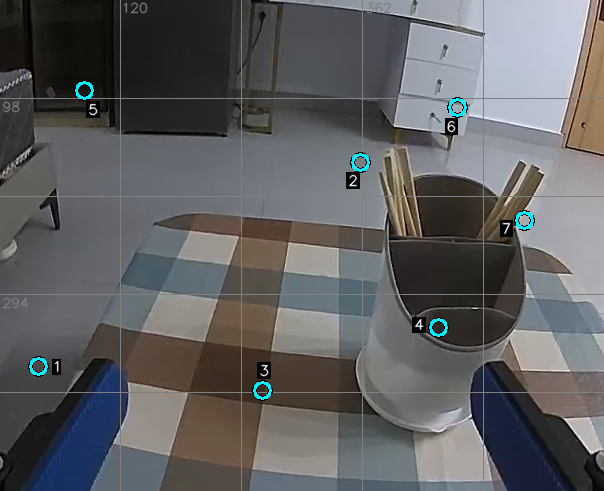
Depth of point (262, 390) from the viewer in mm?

379 mm

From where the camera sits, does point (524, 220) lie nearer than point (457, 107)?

yep

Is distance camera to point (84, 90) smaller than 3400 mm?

yep

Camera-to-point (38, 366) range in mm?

763 mm

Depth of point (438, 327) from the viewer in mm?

311 mm

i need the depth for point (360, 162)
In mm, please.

1782 mm

